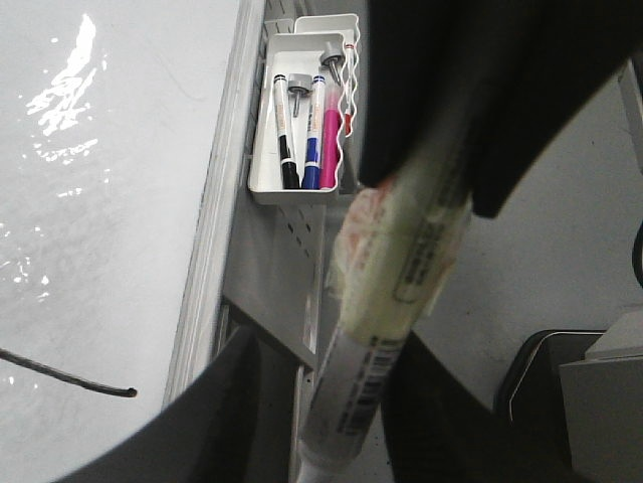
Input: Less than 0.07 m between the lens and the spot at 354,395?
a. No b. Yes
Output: a
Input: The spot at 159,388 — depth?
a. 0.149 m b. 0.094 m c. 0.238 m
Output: c
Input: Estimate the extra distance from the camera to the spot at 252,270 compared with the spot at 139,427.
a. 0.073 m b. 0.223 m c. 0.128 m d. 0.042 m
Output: b
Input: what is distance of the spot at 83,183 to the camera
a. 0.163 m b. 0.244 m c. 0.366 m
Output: b
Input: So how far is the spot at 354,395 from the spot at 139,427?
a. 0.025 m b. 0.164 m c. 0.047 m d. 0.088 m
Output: b
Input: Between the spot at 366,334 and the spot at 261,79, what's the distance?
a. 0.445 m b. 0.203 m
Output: a
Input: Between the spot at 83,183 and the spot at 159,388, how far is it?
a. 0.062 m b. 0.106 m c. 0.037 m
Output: b
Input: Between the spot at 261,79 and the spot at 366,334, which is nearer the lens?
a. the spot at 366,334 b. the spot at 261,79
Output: a
